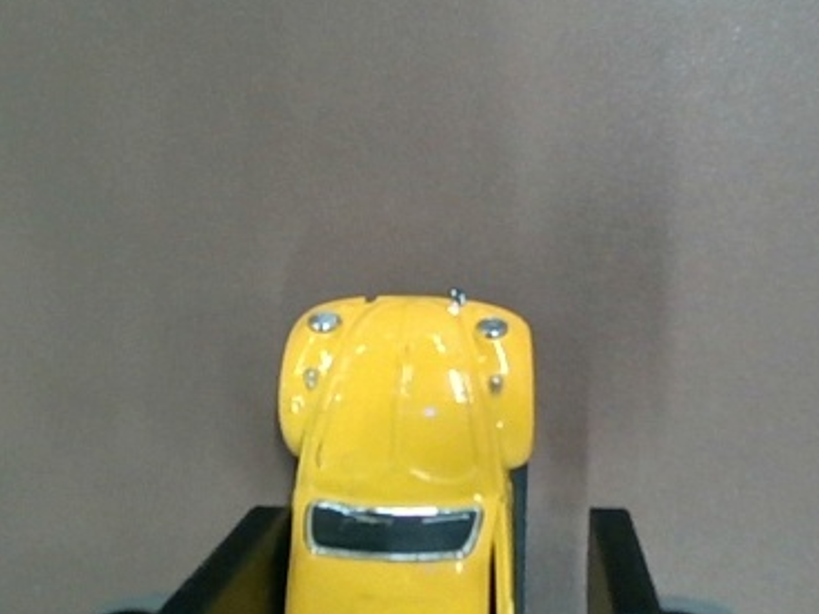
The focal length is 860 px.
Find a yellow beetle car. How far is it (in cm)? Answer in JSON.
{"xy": [403, 390], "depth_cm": 13.7}
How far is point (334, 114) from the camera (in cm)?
17.8
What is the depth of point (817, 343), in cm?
17.8
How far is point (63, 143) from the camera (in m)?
0.178
